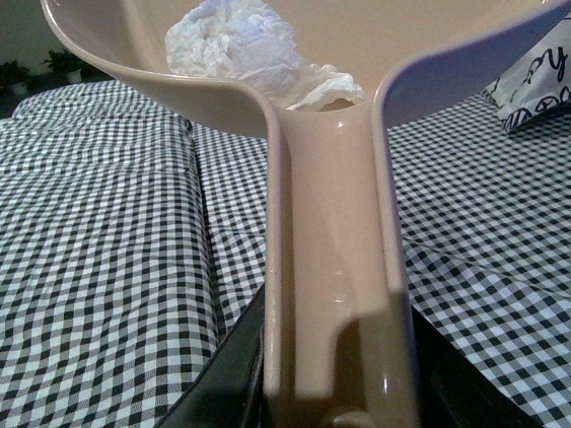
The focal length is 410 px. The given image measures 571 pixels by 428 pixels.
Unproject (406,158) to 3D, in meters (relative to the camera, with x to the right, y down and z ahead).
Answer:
(0.238, -0.109, 0.794)

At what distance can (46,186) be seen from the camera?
2.424 ft

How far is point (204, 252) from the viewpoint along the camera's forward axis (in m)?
0.573

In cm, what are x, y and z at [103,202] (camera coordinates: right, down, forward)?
(-29.4, -1.9, 65.9)

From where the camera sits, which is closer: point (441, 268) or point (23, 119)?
point (441, 268)

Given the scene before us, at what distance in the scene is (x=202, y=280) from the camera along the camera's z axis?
19.69 inches

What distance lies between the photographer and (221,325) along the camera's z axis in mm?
517

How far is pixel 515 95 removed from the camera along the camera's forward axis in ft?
2.672

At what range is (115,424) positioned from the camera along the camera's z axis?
0.347 m

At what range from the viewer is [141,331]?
0.419 m

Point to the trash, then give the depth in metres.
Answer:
(241,50), 0.155 metres

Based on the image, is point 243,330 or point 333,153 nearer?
point 243,330

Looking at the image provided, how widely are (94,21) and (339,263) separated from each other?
0.159 metres

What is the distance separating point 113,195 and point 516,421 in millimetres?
697

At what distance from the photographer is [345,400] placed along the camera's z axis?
0.247ft

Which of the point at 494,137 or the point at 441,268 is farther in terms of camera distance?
the point at 494,137

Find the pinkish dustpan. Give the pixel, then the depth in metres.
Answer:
(333, 268), 0.088 metres

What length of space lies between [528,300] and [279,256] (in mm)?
484

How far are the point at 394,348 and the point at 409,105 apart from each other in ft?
0.222
